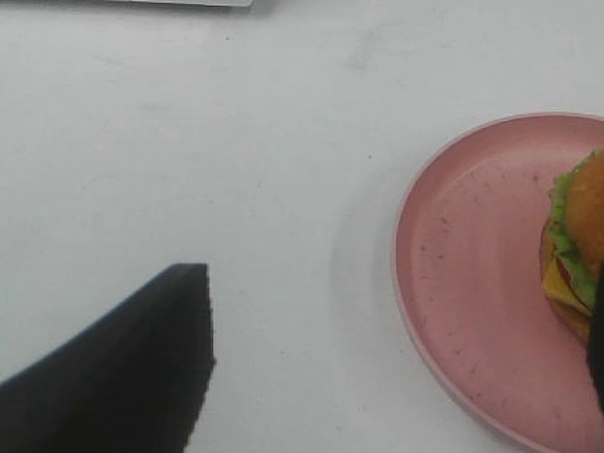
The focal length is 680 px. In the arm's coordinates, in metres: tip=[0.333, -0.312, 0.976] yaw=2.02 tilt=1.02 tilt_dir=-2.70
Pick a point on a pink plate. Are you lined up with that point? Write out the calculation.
Pink plate: pixel (476, 277)
Where the gripper would land, going straight down: below the image
Offset right in the image ≈ 0.055 m
Offset up in the image ≈ 0.122 m
Image right, in the arm's axes = (cos(yaw), sin(yaw)) = (cos(2.02), sin(2.02)) = (-0.434, 0.901)
Image up, in the arm's axes = (-sin(yaw), cos(yaw)) = (-0.901, -0.434)
Move = offset right · image right + offset up · image up = 0.055 · (-0.434, 0.901) + 0.122 · (-0.901, -0.434) = (-0.134, -0.003) m
Target = tip + move = (0.333, -0.312) + (-0.134, -0.003) = (0.199, -0.315) m
Length of the move = √((-0.134)² + (-0.003)²) = 0.134 m
Lined up (within 0.02 m)? 0.134 ≥ 0.02, so no
